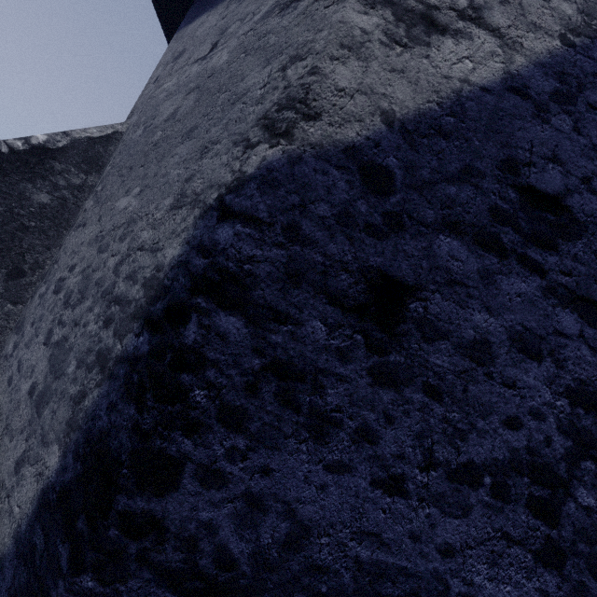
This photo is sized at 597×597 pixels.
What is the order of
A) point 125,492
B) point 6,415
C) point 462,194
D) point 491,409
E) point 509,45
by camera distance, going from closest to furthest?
point 125,492 → point 491,409 → point 462,194 → point 509,45 → point 6,415

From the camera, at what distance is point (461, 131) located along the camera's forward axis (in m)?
1.73

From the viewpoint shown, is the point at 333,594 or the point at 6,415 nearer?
the point at 333,594

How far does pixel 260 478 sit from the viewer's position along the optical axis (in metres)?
1.42

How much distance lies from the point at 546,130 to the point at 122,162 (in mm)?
3674

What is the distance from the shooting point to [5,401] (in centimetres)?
256

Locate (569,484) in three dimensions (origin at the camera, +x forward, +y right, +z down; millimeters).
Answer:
(1529, 1388, 953)

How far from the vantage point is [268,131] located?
1753mm

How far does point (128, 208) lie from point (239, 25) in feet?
6.36

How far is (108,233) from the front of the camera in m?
2.64

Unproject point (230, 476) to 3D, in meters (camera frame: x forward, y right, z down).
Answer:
(1.41, -0.32, 0.84)

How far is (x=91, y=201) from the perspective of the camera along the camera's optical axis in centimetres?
331

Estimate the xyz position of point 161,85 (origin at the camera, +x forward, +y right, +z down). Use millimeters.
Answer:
(3449, -1579, -2463)

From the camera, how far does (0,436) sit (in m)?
2.34

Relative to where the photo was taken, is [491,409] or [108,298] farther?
[108,298]

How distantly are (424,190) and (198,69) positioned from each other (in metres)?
2.65

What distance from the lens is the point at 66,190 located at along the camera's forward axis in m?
3.42

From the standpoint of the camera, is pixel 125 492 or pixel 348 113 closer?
pixel 125 492

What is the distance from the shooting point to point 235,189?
172cm

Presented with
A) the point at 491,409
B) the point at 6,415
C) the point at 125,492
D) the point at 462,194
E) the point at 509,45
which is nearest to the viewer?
the point at 125,492

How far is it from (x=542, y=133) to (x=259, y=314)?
1.98 metres

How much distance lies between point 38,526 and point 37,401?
0.91 meters

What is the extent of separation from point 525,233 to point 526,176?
35cm
